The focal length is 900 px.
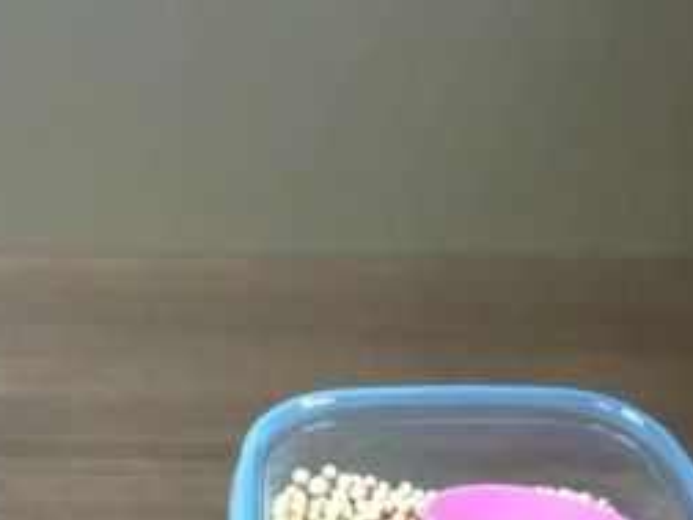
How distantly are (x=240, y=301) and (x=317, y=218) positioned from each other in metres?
0.093

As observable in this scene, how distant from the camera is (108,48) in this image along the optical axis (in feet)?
1.862

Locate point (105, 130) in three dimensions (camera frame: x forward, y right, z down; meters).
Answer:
(0.590, -0.159, -0.085)

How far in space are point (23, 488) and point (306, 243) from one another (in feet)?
0.948

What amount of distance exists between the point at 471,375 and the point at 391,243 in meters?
0.164

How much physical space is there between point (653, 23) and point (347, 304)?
273mm

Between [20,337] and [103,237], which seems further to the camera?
[103,237]

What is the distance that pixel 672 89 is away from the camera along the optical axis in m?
0.606

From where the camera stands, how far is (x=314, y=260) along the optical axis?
24.82 inches

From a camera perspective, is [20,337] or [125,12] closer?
[20,337]

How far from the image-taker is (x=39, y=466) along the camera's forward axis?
16.10 inches

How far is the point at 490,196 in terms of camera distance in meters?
0.630

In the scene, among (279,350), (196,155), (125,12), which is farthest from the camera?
(196,155)

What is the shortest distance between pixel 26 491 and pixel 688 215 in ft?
1.592

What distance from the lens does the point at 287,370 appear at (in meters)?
0.496

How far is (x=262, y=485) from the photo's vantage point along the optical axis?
0.983 feet

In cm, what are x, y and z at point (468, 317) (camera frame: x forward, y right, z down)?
(56.1, 7.7, 3.7)

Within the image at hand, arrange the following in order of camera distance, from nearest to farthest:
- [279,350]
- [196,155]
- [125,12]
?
[279,350]
[125,12]
[196,155]

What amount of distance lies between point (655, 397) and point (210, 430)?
241 mm

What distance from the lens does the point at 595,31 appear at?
586 millimetres

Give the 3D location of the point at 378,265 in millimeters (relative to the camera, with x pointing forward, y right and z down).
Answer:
(625, 22, 4)

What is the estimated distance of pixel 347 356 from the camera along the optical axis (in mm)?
512
